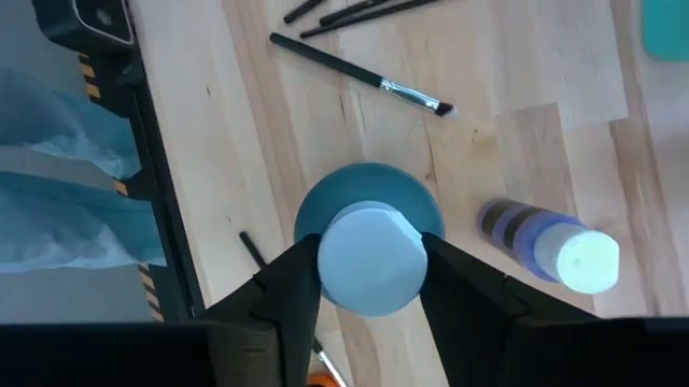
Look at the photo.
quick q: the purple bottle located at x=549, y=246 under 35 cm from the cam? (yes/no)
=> yes
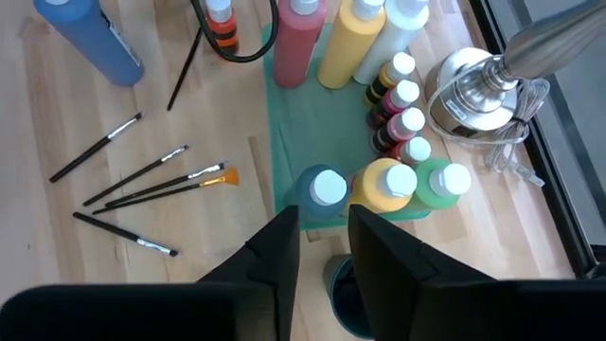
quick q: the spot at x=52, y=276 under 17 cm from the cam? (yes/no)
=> no
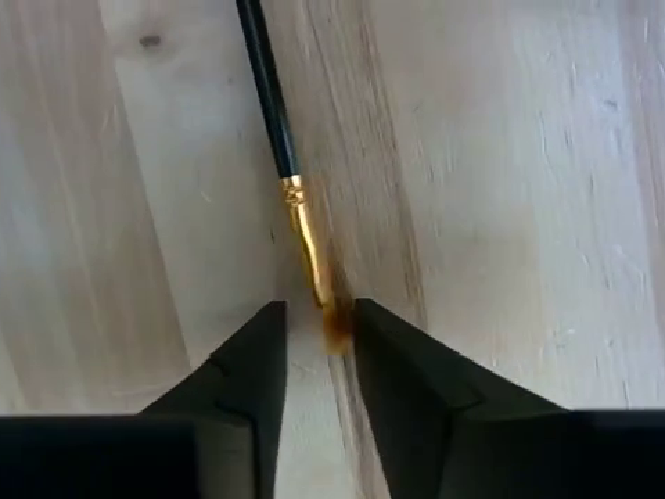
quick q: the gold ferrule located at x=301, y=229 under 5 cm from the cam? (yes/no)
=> no
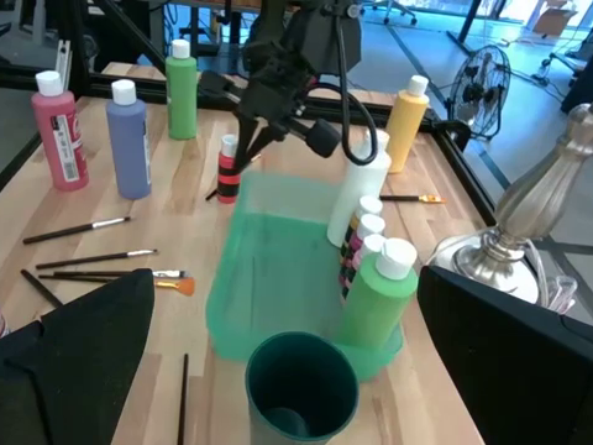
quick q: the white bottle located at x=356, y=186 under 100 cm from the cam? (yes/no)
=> yes
